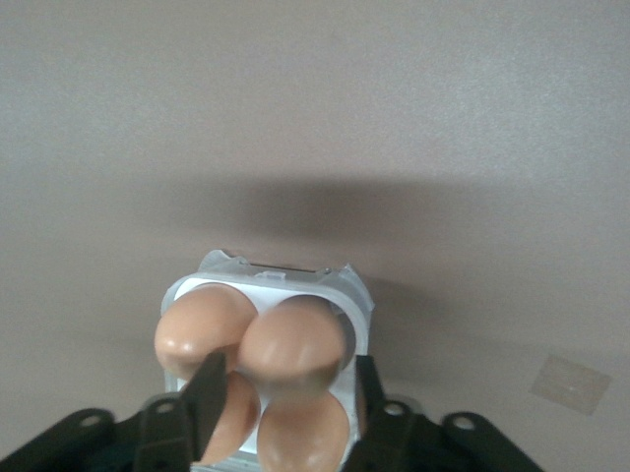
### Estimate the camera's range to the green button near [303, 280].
Not in this picture.

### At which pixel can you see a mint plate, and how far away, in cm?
Mint plate not visible.

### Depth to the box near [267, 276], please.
18.4 centimetres.

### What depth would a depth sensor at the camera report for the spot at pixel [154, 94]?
20.3 centimetres.

